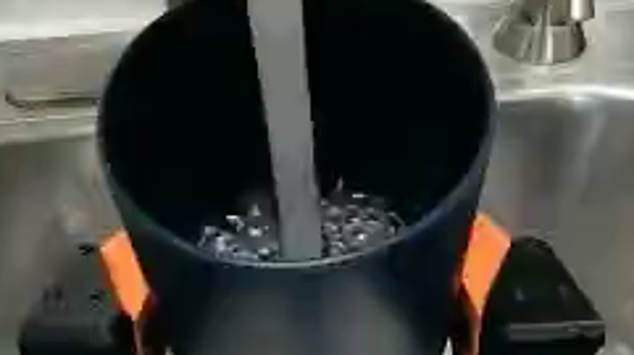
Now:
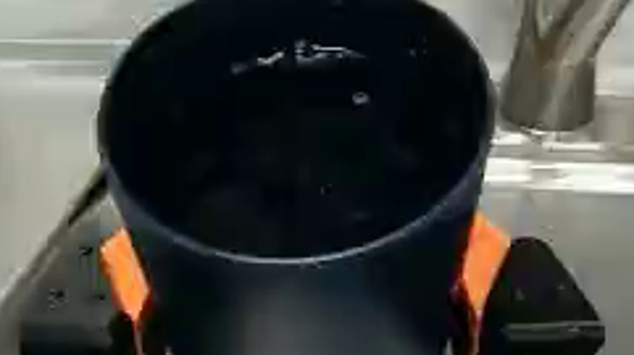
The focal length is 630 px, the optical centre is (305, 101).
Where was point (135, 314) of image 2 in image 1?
on the gripper
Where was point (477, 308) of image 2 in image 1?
on the gripper
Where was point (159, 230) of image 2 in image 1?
on the gripper
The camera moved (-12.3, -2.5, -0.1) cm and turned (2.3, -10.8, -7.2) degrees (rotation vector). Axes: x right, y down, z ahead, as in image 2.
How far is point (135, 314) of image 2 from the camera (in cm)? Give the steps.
In image 1: it moves with the camera, so can't triangulate
Estimated depth ≈ 14.0 cm
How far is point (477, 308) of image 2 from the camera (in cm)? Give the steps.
In image 1: it moves with the camera, so can't triangulate
Estimated depth ≈ 14.0 cm
